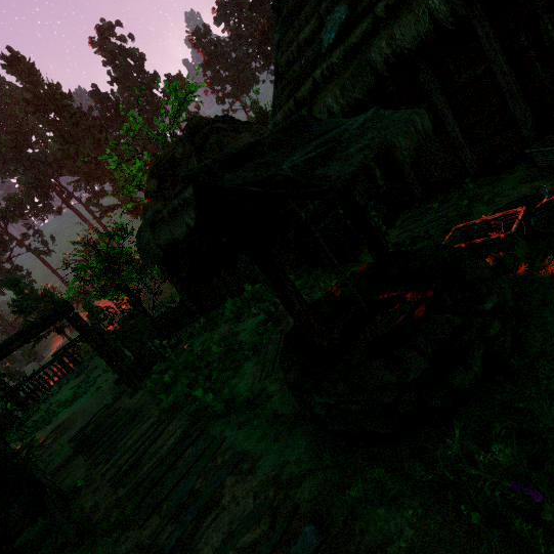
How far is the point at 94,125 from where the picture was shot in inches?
1910

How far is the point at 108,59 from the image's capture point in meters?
47.7

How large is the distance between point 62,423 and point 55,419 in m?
1.86

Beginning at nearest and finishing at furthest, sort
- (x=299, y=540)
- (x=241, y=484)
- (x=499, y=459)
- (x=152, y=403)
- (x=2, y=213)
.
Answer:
1. (x=499, y=459)
2. (x=299, y=540)
3. (x=241, y=484)
4. (x=152, y=403)
5. (x=2, y=213)

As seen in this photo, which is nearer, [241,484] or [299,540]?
[299,540]

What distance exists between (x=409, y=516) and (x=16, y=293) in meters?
34.3

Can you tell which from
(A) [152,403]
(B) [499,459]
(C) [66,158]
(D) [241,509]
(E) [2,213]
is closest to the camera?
(B) [499,459]

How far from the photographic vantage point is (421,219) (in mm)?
7588

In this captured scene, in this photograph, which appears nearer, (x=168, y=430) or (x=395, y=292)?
(x=395, y=292)

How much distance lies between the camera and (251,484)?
375 cm

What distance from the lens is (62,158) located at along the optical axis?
46.6m

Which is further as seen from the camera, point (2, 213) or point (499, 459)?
point (2, 213)

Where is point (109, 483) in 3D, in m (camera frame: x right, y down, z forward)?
(-3.10, 3.84, 5.90)

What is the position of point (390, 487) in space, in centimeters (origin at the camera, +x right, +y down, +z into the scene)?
(92, 172, 265)

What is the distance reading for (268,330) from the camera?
751cm

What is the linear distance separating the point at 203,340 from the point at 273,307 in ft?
25.9

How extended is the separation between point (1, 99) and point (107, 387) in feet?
193

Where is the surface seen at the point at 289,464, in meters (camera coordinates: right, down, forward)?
(0.14, 2.10, 3.62)

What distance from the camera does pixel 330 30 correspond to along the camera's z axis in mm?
8300

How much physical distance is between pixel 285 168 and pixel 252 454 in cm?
362

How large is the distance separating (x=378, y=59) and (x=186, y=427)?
8.44 m

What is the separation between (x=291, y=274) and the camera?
31.4ft

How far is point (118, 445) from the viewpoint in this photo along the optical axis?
23.8 feet
